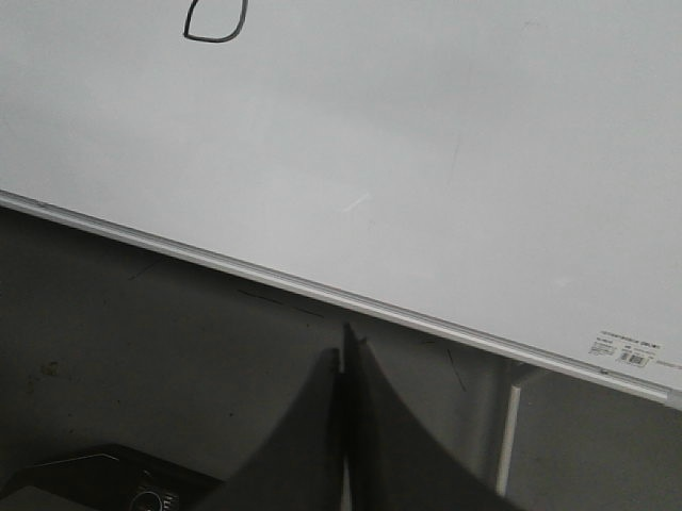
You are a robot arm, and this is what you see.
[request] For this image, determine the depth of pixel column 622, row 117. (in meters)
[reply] Roughly 0.340 meters
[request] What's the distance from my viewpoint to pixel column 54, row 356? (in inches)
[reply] Roughly 45.4 inches
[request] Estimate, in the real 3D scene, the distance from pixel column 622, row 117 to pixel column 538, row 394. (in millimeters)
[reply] Roughly 945 millimeters
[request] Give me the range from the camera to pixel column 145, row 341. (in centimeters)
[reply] Roughly 117.3 centimeters
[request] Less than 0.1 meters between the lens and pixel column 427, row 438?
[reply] Yes
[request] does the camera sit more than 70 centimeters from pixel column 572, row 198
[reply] No
